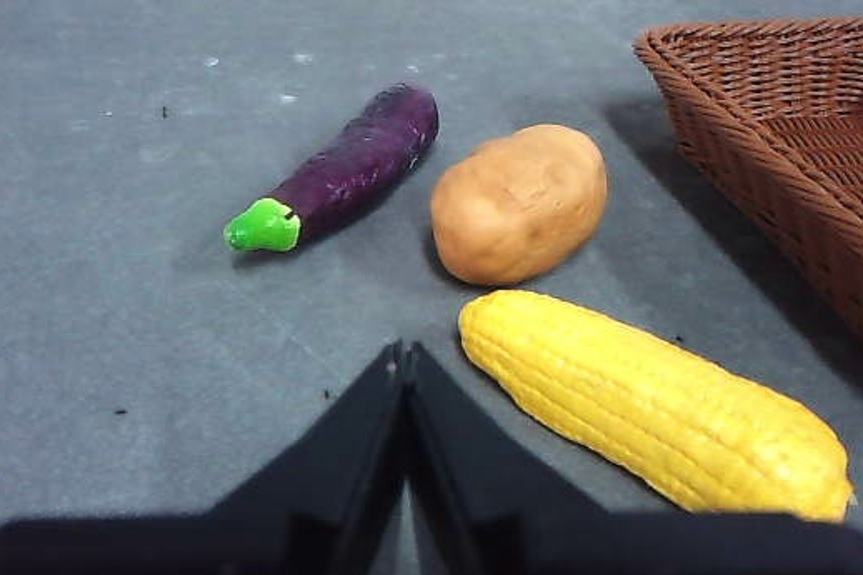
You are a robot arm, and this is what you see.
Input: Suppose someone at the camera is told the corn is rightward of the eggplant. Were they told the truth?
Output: yes
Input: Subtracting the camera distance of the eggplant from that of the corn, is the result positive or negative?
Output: negative
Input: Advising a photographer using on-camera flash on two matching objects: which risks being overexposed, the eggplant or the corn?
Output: the corn
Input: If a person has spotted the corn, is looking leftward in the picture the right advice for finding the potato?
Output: yes
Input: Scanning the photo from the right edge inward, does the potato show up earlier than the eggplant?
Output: yes
